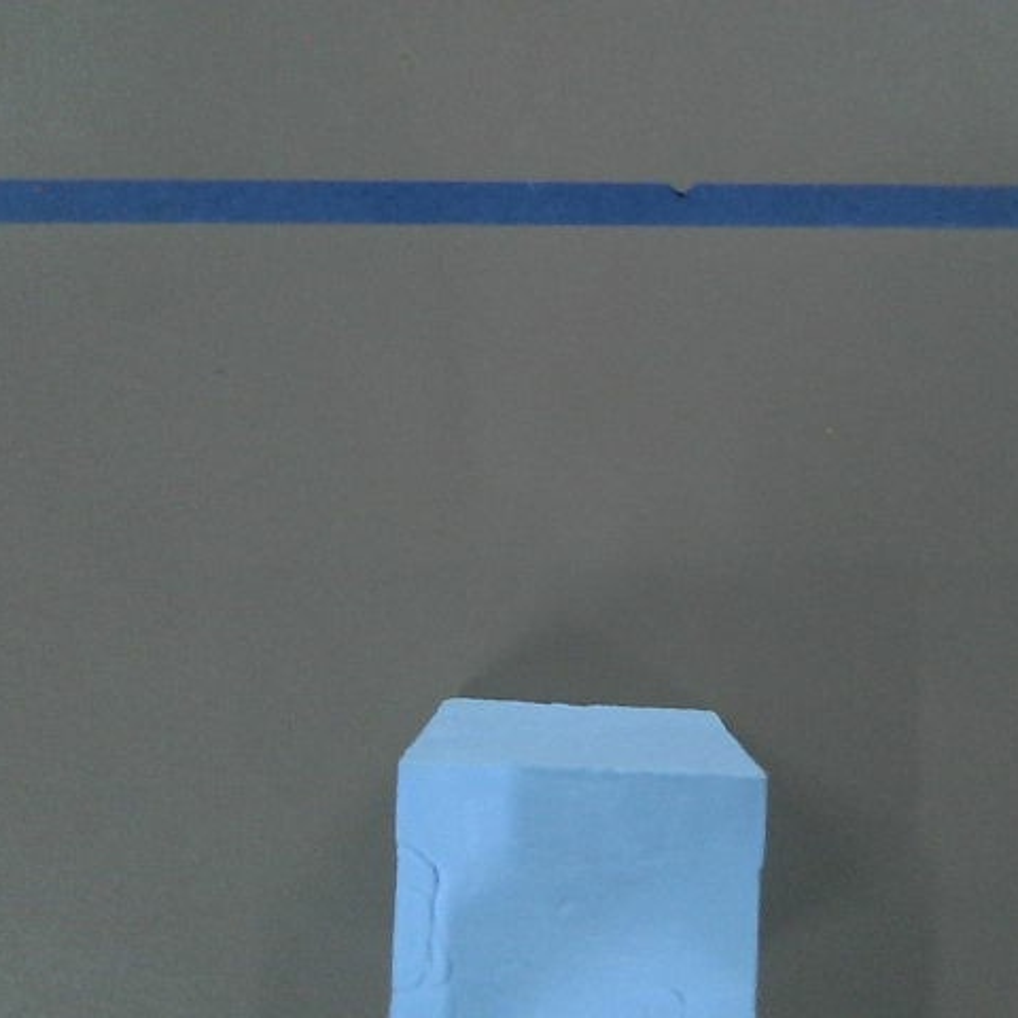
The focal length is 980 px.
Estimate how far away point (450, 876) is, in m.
0.156
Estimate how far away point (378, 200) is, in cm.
22.6
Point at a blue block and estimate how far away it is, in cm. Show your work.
Location: (582, 843)
Edge pixels: (400, 857), (760, 868)
Size in the image = √((760 − 400)² + (868 − 857)²) = 360 px
Physical size ≈ 5.7 cm
Depth = focal length × physical size ÷ size in the image = 980 × 5.7 ÷ 360 = 15.5 cm
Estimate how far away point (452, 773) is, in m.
0.157
